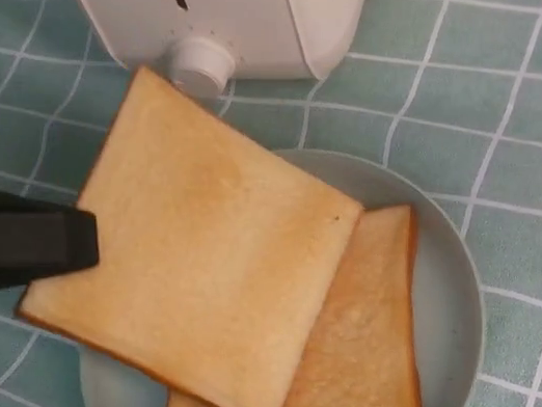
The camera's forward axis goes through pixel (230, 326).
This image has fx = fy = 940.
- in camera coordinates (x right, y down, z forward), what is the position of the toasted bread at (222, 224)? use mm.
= (-4, -47, 433)
